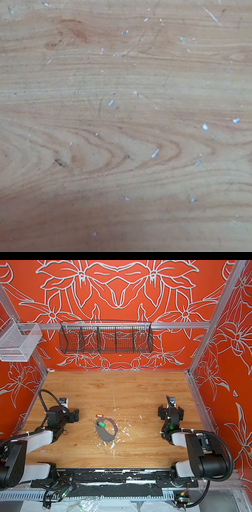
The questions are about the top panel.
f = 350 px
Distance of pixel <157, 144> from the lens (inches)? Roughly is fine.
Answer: Maybe 8 in.
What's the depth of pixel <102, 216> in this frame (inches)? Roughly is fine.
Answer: I'd estimate 7 in.
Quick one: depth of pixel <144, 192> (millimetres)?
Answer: Somewhere near 179 mm.
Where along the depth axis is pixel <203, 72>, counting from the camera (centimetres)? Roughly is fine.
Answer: Pixel <203, 72> sits about 22 cm away.
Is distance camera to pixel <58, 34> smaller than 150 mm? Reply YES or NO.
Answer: NO
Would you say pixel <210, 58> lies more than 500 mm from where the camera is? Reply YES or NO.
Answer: NO
